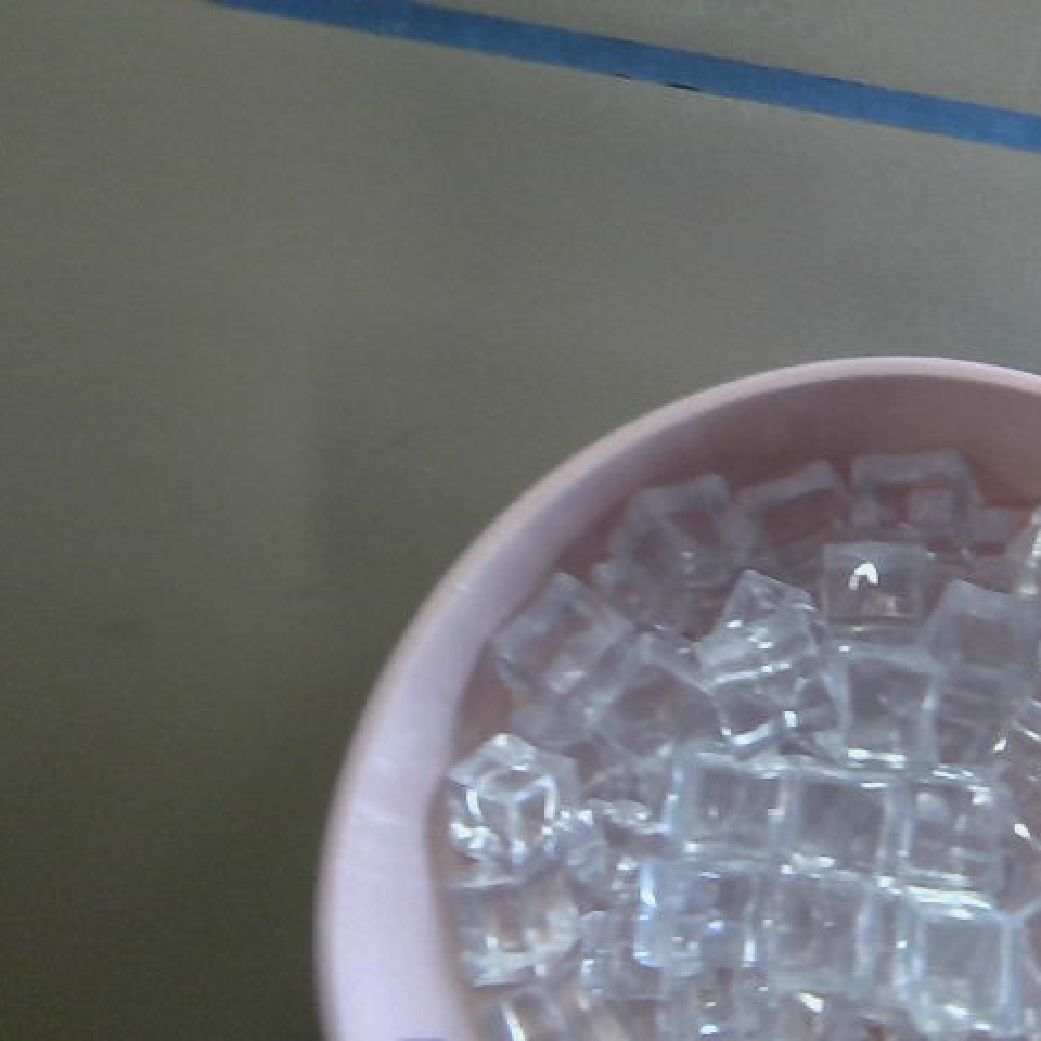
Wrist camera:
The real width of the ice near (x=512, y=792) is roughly 29 mm.
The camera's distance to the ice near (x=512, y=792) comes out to 224 mm.
